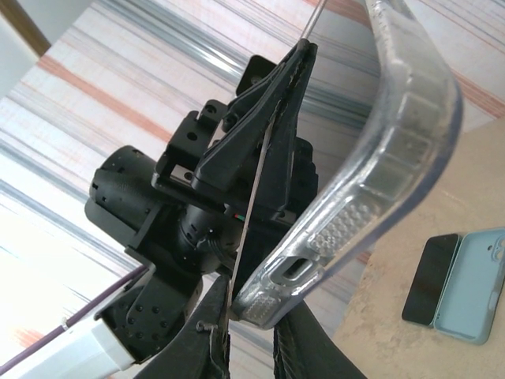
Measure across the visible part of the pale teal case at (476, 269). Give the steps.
Physical size ≈ 15.1 cm
Edge pixels: (458, 338), (487, 230)
Apparent size = √((487 − 458)² + (338 − 230)²) = 112 px
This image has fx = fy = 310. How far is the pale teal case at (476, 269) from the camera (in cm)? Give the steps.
Depth = focal length × physical size ÷ apparent size = 310 × 15.1 ÷ 112 = 41.8 cm
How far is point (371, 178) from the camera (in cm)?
5.0
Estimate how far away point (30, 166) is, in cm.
71.8
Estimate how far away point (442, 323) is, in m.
0.408
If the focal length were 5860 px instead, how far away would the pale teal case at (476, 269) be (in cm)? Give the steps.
Depth = focal length × physical size ÷ apparent size = 5860 × 15.1 ÷ 112 = 790.1 cm
